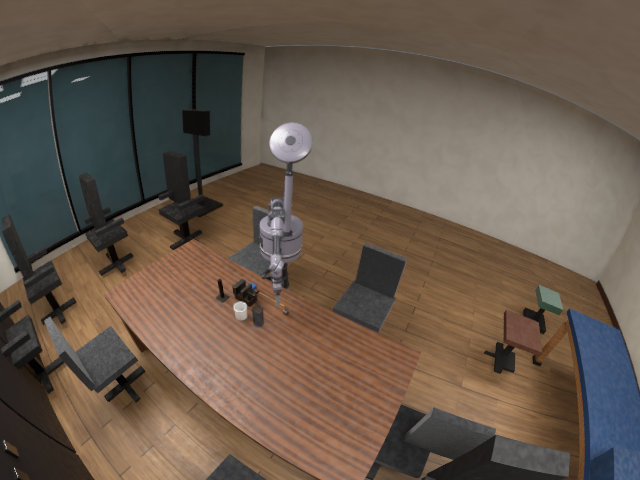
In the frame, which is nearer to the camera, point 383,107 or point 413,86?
point 413,86

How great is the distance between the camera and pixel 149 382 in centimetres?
191.9

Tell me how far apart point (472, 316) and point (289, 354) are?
2521 millimetres

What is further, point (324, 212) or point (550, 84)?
point (324, 212)

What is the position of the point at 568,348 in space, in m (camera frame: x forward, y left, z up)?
(2.463, -3.351, -1.463)

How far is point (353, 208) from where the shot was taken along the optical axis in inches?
203.96

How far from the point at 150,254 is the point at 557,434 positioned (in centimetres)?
542.6

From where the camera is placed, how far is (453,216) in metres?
5.143

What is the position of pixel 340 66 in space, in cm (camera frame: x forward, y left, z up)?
(489.9, -41.9, 354.8)

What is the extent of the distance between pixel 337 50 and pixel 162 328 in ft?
18.547

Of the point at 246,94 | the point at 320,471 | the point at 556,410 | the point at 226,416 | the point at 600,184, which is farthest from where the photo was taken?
the point at 246,94

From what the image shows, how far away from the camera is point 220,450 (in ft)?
5.150

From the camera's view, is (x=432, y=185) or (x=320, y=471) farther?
(x=432, y=185)

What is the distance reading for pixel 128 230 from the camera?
384.5 centimetres

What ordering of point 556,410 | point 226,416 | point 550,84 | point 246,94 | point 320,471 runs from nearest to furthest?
point 320,471, point 226,416, point 556,410, point 550,84, point 246,94

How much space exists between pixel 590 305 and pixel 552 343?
250.7cm

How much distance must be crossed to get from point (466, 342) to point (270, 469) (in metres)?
2.364

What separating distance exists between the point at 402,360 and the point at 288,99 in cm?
596.2

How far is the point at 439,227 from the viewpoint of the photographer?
4.908m

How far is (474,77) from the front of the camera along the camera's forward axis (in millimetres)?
3765

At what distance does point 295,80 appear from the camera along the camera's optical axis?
5520 mm

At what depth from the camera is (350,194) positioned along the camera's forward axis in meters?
5.741

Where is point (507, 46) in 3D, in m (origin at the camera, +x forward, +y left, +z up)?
(1.858, -1.894, 1.955)
